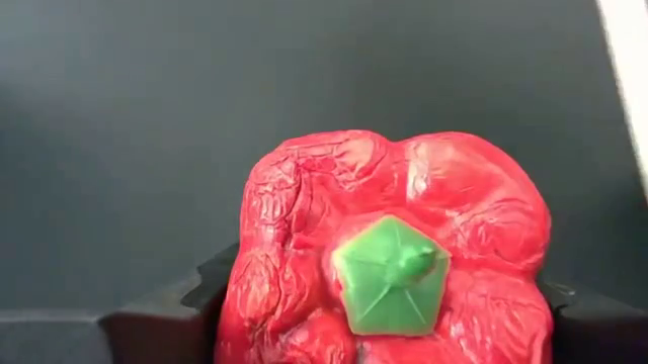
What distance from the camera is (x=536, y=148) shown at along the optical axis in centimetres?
13.9

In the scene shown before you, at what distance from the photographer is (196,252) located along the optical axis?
0.440 feet

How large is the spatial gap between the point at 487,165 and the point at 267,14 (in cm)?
13.4

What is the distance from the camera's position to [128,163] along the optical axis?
14.2 centimetres

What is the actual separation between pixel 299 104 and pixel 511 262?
110mm

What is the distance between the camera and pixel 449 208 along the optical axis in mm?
69

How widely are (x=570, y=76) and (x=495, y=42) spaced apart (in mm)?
36

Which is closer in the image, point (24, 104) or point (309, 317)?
point (309, 317)

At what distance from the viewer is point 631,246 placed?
127 mm

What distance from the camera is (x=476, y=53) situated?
14.9 cm

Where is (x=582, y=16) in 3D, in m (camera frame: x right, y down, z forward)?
(0.120, -0.079, 0.152)

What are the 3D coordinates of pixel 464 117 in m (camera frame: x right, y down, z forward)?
(0.060, -0.029, 0.142)

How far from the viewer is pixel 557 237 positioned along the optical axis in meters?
0.129

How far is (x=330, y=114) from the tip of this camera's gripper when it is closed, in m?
0.063

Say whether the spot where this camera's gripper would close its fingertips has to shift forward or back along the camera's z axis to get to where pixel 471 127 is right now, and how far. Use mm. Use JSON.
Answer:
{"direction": "forward", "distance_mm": 31}

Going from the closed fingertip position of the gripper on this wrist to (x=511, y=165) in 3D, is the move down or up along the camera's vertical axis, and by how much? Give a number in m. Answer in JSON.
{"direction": "up", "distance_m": 0.024}

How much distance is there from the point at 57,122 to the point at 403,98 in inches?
6.11

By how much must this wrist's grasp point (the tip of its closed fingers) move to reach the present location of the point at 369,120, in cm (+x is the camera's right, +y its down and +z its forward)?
(0.8, -4.7, 3.4)

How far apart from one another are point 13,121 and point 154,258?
3.55 inches

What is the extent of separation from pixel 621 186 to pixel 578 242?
0.105 feet

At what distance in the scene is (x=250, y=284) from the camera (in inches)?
2.48

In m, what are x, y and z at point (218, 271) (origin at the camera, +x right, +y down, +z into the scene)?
(-0.024, 0.019, 0.073)

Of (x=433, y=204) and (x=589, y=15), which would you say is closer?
(x=433, y=204)

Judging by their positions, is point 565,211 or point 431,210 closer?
point 431,210

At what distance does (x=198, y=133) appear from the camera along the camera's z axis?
0.146 meters
